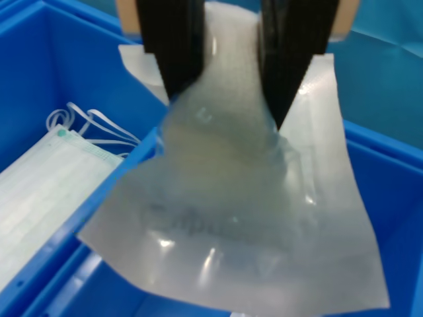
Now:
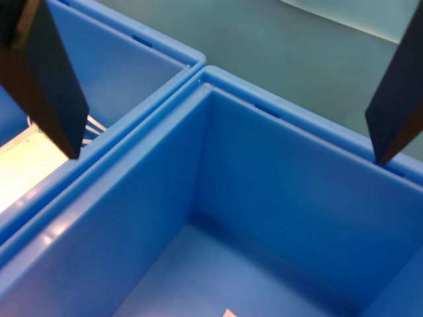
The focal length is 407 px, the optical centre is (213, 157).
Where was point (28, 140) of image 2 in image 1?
[49, 144]
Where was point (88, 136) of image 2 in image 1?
[105, 136]
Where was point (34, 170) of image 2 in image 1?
[60, 171]
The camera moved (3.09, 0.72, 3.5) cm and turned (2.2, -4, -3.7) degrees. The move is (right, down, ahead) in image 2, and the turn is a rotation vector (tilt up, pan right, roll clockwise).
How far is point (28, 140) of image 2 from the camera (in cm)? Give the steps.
In image 1: (49, 144)
Lens distortion: small
With the camera's turn undone = (49, 144) rotated by (-2.2, 4, 3.7) degrees = (82, 150)
Parallax in x = 82 - 28 = 54 px
Pixels from centre = 82 - 213 = -131 px
Depth = (focal length · move right - pixels from centre · move ahead) / parallax = (407 · 3.09 - (-131) · 3.5) / 54 = (1257.63 - (-458.5)) / 54 = 1716.13 / 54 = 31.8 cm
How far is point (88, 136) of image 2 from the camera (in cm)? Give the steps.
In image 1: (105, 136)
Lens distortion: small
With the camera's turn undone = (105, 136) rotated by (-2.2, 4, 3.7) degrees = (136, 146)
Parallax in x = 136 - 88 = 48 px
Pixels from centre = 136 - 213 = -77 px
Depth = (focal length · move right - pixels from centre · move ahead) / parallax = (407 · 3.09 - (-77) · 3.5) / 48 = (1257.63 - (-269.5)) / 48 = 1527.13 / 48 = 31.8 cm
